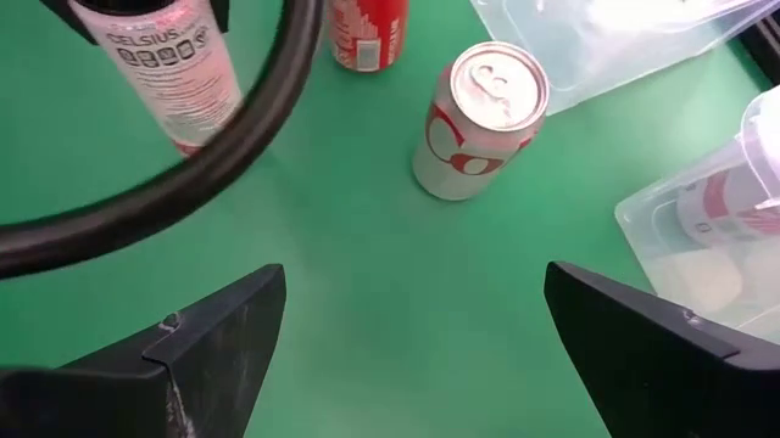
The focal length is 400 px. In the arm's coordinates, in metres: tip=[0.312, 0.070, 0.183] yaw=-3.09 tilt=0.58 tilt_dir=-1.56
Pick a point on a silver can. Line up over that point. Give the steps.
Silver can: pixel (474, 119)
Spot straight below the gripper: (397, 301)
Gap right in the picture ≈ 0.035 m
Gap up in the picture ≈ 0.091 m
Picture right, in the arm's axes = (cos(yaw), sin(yaw)) = (cos(-3.09), sin(-3.09)) = (-0.999, -0.052)
Picture up, in the arm's axes = (-sin(yaw), cos(yaw)) = (0.052, -0.999)
Move = gap right · picture right + gap up · picture up = 0.035 · (-0.999, -0.052) + 0.091 · (0.052, -0.999) = (-0.030, -0.093) m
New position = tip + move = (0.312, 0.070) + (-0.030, -0.093) = (0.282, -0.023) m
Length of the move = √((-0.030)² + (-0.093)²) = 0.098 m
Lined up to begin with (within 0.02 m)? 0.098 ≥ 0.02, so no
